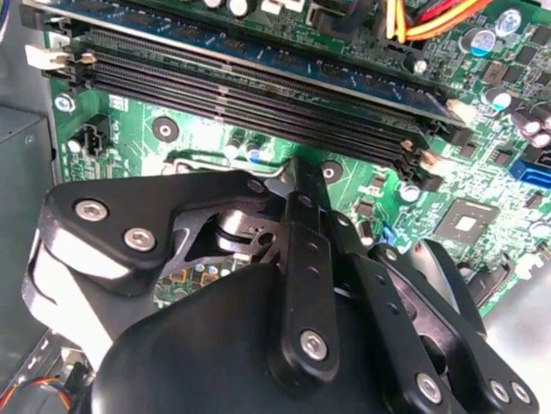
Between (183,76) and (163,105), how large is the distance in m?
0.016

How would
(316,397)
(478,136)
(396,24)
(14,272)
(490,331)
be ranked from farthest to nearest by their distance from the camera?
1. (490,331)
2. (14,272)
3. (478,136)
4. (396,24)
5. (316,397)

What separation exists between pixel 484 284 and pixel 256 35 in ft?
0.530

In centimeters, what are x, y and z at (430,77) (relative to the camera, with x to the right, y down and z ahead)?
(5.9, -4.8, 12.8)

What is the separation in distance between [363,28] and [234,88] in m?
0.052

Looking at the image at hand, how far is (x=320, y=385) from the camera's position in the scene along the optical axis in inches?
2.48

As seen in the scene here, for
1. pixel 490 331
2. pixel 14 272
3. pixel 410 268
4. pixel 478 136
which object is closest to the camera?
pixel 410 268

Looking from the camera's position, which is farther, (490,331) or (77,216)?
(490,331)

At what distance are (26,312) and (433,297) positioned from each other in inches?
7.99

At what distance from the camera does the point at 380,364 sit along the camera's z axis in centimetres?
7.5

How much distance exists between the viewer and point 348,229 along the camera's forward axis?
0.123 meters

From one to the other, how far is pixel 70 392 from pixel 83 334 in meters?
0.170

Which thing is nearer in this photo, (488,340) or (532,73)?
(532,73)

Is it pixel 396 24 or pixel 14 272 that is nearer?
pixel 396 24

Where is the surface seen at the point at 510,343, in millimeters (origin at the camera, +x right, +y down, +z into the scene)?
(146, 86, 208)

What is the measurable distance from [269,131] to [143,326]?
9.6 centimetres

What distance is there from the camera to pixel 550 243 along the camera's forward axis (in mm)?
166

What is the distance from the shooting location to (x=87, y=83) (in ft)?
0.424

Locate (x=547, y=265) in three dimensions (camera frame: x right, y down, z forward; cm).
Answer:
(14.1, 3.1, 17.3)

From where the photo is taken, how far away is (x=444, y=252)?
13.9 centimetres

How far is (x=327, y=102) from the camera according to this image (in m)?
0.136

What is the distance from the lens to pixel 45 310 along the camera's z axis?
0.256ft

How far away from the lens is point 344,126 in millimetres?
137
